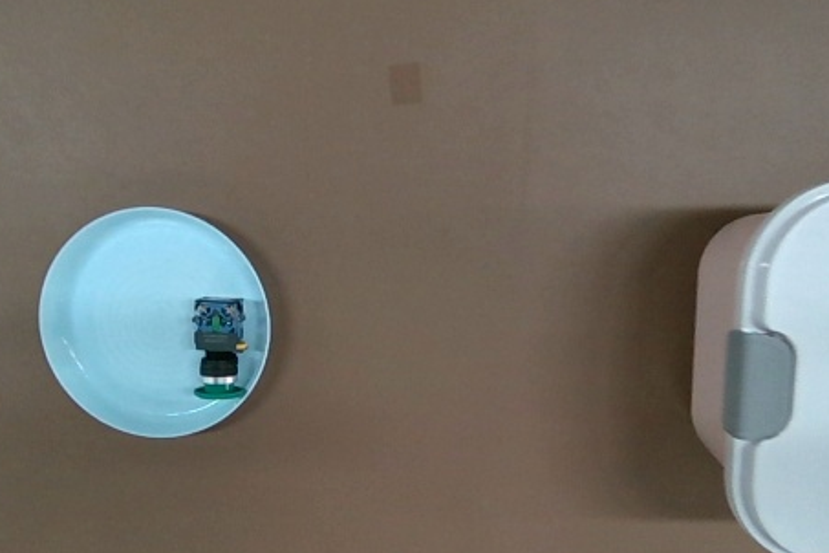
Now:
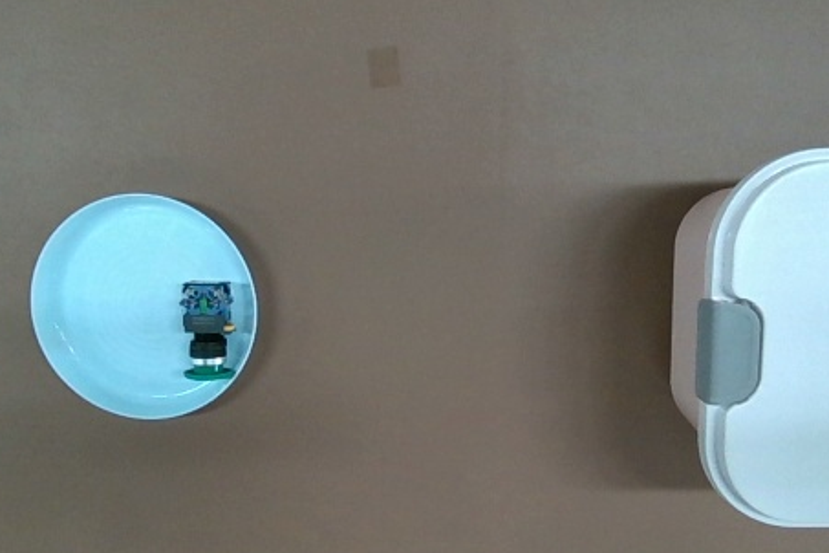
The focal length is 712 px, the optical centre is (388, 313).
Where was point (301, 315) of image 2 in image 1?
[314, 334]
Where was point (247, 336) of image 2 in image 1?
[259, 354]
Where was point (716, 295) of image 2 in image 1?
[747, 327]
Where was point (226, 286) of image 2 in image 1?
[239, 303]
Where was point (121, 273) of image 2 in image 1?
[132, 288]
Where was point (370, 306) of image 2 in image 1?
[385, 327]
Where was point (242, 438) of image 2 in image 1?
[251, 458]
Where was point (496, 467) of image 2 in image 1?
[511, 494]
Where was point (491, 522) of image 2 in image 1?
[504, 550]
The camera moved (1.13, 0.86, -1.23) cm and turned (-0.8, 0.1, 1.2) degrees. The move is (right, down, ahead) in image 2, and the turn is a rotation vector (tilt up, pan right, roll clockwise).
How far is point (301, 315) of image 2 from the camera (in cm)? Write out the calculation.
In image 1: (314, 334)
Lens distortion: small
Without the rotation = (314, 334) rotated by (0.8, -0.1, -1.2) degrees = (313, 326)
Disparity in x = 313 - 301 = 12 px
Pixels from centre = 313 - 388 = -75 px
Depth = (focal length × move right - pixels from centre × move ahead) / disparity = (712 × 1.13 - (-75) × (-1.23)) / 12 = (804.56 - 92.25) / 12 = 712.31 / 12 = 59.4 cm
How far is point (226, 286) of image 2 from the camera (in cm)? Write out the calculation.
In image 1: (239, 303)
Lens distortion: small
Without the rotation = (239, 303) rotated by (0.8, -0.1, -1.2) degrees = (237, 296)
Disparity in x = 237 - 226 = 11 px
Pixels from centre = 237 - 388 = -151 px
Depth = (focal length × move right - pixels from centre × move ahead) / disparity = (712 × 1.13 - (-151) × (-1.23)) / 11 = (804.56 - 185.73) / 11 = 618.83 / 11 = 56.3 cm
